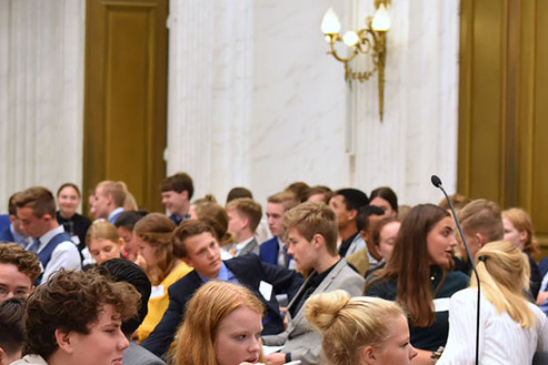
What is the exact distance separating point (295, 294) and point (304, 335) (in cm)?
113

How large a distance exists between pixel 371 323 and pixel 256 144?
9.72 meters

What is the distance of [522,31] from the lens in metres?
11.6

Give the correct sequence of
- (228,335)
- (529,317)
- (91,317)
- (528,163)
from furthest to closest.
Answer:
(528,163)
(529,317)
(228,335)
(91,317)

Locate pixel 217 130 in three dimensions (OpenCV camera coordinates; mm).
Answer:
(-501, -462, 13952)

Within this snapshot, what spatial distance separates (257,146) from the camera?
45.5 ft

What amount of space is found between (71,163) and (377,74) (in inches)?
169

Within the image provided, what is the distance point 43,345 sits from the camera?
3.80 metres

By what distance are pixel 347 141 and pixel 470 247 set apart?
198 inches

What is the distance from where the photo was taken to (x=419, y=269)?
6826 millimetres

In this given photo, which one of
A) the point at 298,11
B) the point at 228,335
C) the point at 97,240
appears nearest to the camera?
the point at 228,335

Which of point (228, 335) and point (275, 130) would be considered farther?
point (275, 130)

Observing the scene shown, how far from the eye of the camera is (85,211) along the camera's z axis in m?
15.9

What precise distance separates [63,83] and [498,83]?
550 cm

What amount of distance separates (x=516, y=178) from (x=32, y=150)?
5973mm

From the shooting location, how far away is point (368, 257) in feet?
27.5

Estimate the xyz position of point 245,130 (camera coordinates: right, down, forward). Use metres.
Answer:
(-0.25, -0.46, 13.86)

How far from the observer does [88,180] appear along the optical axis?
15.0 metres

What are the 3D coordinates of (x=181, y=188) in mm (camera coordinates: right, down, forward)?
(-662, 39, 11318)

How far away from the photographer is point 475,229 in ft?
25.4

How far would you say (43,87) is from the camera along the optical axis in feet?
52.1

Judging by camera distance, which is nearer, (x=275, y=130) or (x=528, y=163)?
(x=528, y=163)

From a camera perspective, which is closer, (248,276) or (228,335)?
(228,335)
